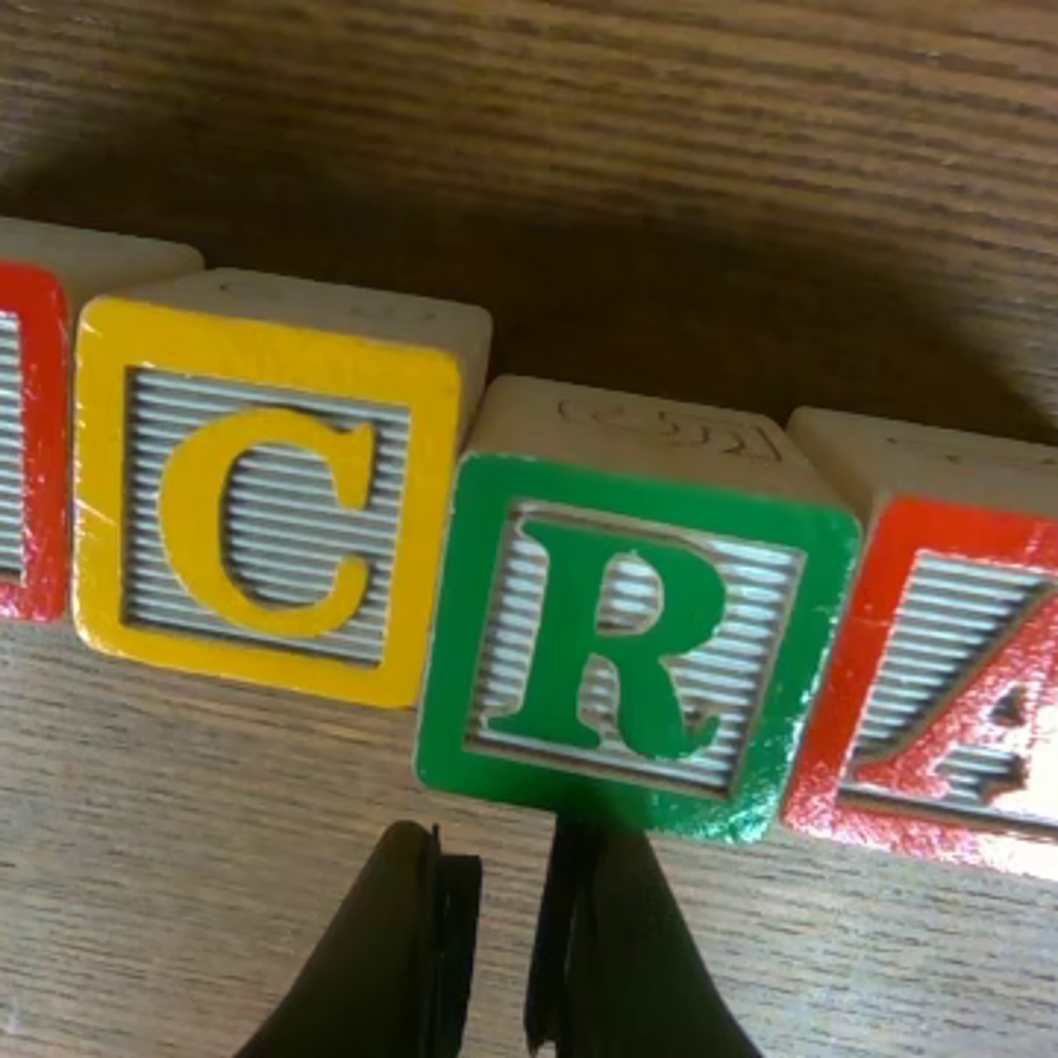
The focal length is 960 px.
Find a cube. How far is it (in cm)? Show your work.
Pixel: (653, 533)
Edges: (443, 579), (826, 642)
Size in pixels = √((826 - 443)² + (642 - 579)²) = 388 px
Real size ≈ 2.9 cm
Distance from the camera = focal length · real size / size in pixels = 960 · 2.9 / 388 = 7.2 cm
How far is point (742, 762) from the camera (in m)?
0.077
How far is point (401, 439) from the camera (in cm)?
7.1
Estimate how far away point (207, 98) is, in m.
0.093
